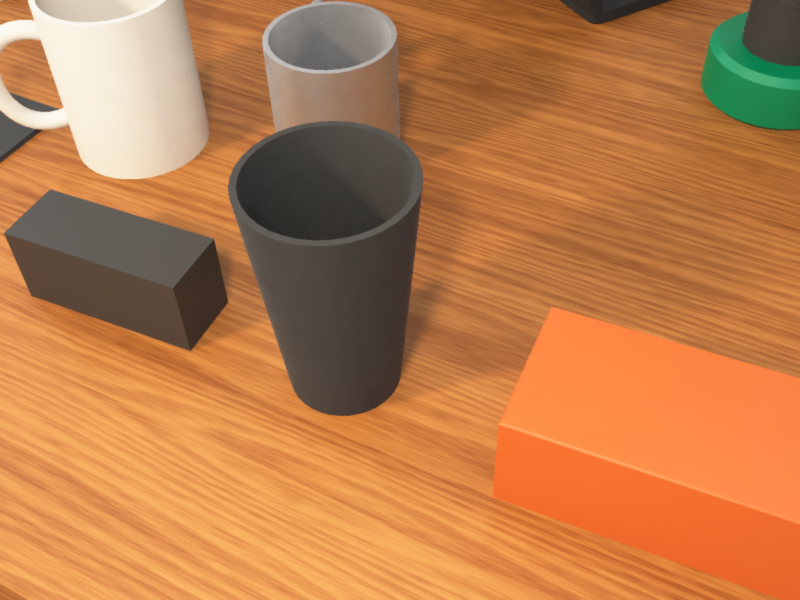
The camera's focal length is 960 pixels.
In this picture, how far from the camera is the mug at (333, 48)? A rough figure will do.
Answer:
About 55 centimeters.
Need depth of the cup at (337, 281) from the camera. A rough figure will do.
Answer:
35 centimeters, roughly.
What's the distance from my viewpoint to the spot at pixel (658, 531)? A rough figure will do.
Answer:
About 37 centimeters.
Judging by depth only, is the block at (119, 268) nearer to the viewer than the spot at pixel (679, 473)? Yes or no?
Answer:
no
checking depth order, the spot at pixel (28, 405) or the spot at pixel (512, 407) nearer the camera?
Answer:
It looks like the spot at pixel (512, 407) is nearer.
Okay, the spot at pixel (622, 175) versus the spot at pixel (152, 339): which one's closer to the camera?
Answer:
It's the spot at pixel (152, 339).
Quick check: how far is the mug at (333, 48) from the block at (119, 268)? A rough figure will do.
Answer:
Best guess: 19 centimeters.
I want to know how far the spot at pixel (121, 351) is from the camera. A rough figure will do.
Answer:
Close to 46 centimeters.
